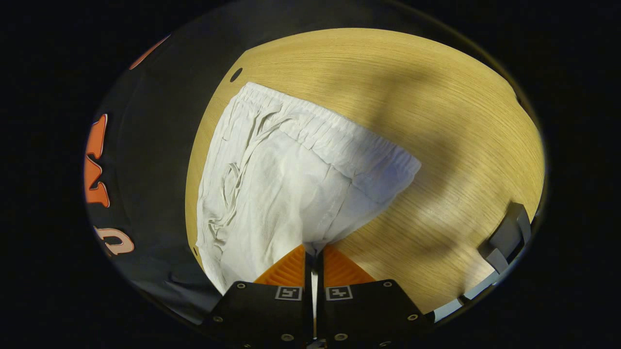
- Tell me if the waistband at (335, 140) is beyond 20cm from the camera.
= No
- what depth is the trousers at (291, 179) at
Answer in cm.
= 15.3
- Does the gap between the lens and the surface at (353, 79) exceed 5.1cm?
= Yes
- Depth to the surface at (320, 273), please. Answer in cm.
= 8.7
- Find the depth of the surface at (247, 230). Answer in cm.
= 19.4
